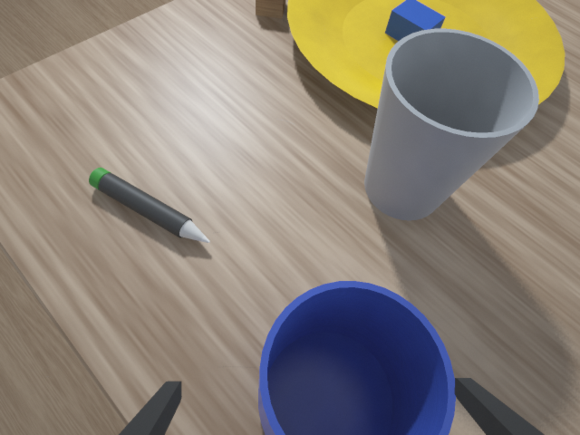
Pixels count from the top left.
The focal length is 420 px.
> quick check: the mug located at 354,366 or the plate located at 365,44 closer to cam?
the mug
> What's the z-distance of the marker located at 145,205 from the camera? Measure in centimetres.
26.6 centimetres
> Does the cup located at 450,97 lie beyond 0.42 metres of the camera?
no
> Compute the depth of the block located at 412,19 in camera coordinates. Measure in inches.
14.3 inches
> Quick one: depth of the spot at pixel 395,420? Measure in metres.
0.216 metres
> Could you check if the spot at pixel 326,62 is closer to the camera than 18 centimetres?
no
